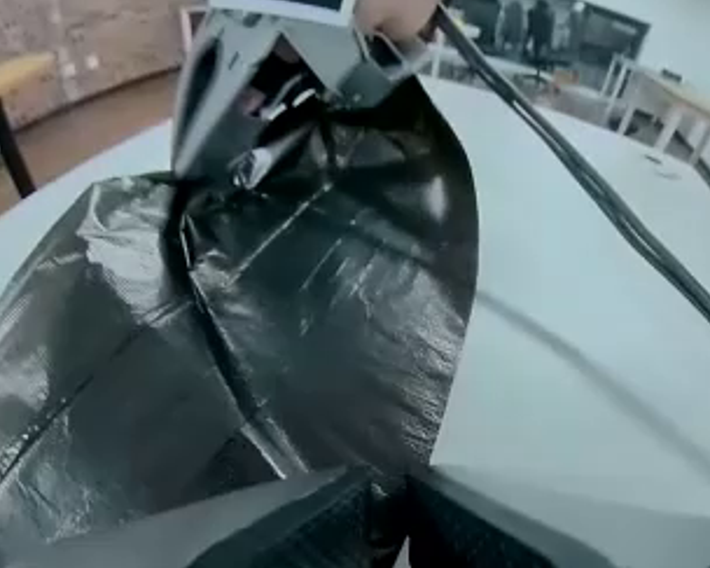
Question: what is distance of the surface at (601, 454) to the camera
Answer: Approximately 12.4 centimetres

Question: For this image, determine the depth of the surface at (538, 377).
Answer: Approximately 15.1 centimetres

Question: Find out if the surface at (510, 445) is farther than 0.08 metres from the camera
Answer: Yep

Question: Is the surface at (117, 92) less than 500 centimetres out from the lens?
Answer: Yep

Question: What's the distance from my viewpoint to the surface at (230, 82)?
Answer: Approximately 17.1 centimetres

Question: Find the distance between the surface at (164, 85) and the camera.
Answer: Approximately 299.6 centimetres

